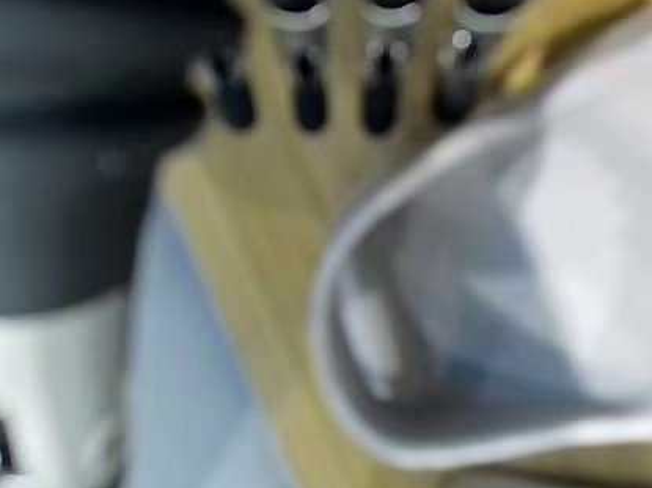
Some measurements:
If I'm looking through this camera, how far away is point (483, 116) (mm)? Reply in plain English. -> That's 113 mm.
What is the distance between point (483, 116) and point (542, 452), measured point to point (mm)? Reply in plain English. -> ~161 mm
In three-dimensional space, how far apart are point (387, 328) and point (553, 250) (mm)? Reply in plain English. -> Around 71 mm.
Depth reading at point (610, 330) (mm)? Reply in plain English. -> 146 mm, roughly.
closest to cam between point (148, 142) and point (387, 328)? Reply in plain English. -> Point (148, 142) is the nearer one.
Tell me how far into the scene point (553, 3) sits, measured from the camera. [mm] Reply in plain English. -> Depth: 141 mm.
